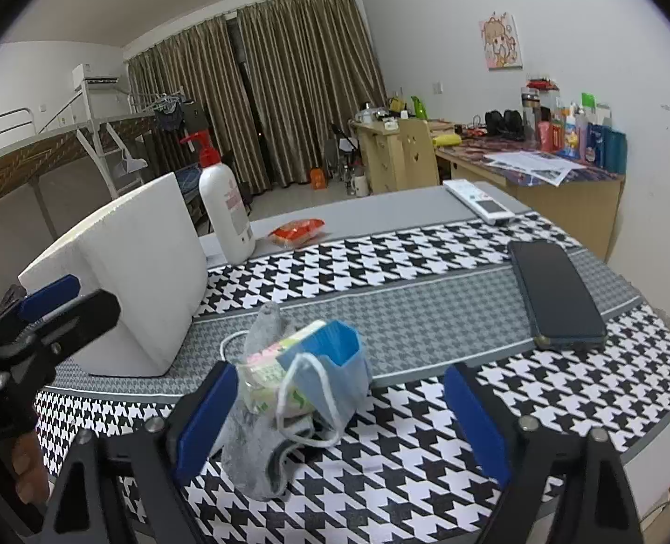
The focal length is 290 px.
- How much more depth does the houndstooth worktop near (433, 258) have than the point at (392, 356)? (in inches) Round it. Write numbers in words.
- four inches
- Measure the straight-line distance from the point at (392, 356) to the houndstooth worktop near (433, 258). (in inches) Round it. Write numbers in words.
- six inches
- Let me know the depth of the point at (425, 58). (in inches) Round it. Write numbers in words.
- sixty-nine inches
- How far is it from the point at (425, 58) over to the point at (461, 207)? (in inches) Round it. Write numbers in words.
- eighty-six inches
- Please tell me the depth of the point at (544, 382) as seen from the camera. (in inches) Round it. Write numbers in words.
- six inches
